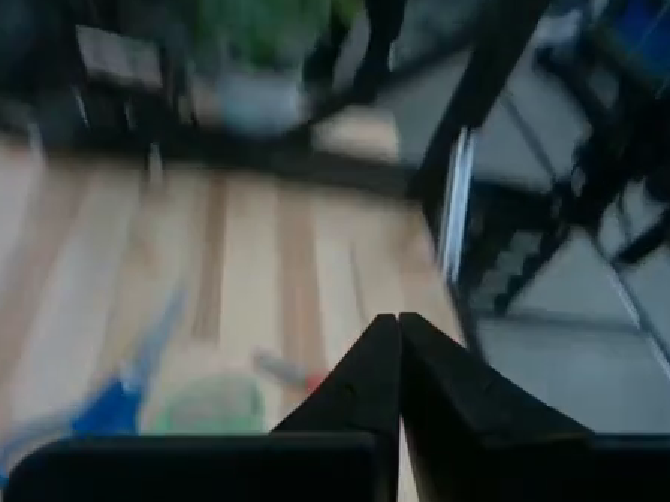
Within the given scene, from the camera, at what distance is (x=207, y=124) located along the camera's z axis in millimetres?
559

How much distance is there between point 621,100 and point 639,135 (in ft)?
0.198

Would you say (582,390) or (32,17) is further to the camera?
(582,390)

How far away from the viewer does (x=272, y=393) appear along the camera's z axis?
1.255 feet

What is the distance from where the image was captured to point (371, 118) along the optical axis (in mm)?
702

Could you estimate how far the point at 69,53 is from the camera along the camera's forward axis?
0.304 meters

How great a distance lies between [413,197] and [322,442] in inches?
23.29

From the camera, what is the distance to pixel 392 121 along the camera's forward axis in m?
0.690

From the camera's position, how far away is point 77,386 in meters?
0.346

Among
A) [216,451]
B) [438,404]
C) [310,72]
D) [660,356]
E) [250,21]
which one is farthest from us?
[660,356]

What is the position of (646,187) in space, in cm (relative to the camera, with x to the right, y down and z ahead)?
(39.5, -8.0, 59.0)

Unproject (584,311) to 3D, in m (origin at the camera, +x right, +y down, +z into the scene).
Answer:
(0.903, 0.220, 1.706)

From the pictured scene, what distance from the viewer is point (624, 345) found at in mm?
1640

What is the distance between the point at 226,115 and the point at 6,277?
0.291 meters

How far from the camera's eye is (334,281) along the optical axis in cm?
48.0

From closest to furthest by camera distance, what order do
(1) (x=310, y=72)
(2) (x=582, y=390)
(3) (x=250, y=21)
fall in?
1. (3) (x=250, y=21)
2. (1) (x=310, y=72)
3. (2) (x=582, y=390)

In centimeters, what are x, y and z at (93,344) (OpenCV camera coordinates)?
(-18.1, 7.0, 37.0)

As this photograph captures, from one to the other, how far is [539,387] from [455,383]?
151.4 centimetres

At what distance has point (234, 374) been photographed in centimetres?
38.4

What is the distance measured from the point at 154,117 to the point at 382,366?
19.57 inches

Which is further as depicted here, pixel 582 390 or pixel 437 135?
pixel 582 390

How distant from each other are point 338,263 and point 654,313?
1826 millimetres

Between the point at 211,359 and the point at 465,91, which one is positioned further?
the point at 465,91
